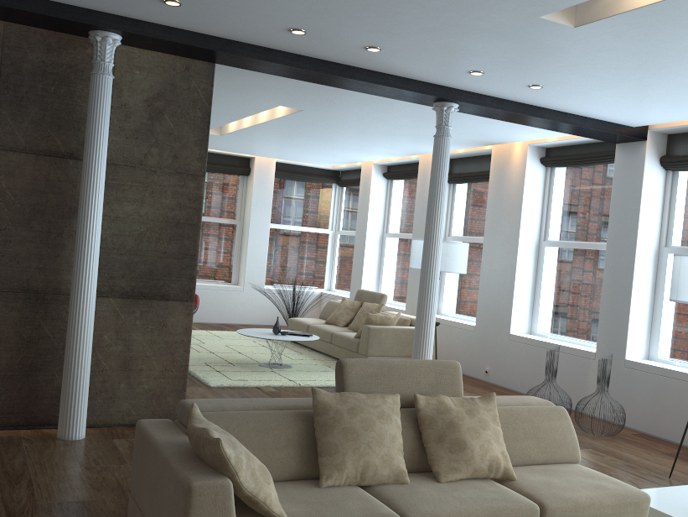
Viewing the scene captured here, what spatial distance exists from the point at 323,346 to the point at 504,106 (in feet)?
15.9

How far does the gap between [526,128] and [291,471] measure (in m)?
5.55

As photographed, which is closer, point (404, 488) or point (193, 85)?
point (404, 488)

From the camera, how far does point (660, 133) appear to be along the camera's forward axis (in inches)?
300

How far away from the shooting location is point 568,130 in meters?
7.38

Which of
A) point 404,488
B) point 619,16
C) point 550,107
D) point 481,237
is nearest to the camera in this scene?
point 404,488

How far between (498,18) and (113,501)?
3.60 metres

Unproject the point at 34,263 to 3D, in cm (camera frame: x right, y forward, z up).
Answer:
(-225, 538, -3)

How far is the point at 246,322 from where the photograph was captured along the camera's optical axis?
13329 mm

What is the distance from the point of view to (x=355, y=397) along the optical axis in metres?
3.80

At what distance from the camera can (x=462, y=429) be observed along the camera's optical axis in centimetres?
395

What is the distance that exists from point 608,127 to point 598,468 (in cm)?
332

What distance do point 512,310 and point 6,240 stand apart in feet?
19.6

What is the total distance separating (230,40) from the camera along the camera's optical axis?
5.51 meters

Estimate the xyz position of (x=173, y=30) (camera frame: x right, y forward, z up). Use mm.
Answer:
(-1225, 5318, 1630)

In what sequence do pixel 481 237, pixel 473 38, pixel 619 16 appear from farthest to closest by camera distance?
pixel 481 237, pixel 473 38, pixel 619 16

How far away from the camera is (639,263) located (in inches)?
298

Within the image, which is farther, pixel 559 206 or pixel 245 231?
pixel 245 231

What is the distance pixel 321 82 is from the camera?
6221 mm

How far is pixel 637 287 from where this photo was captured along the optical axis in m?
7.58

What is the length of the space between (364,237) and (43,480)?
28.4 feet

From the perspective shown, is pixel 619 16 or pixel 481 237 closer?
pixel 619 16

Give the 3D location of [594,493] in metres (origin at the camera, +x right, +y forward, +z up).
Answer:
(1.31, 3.88, -1.23)
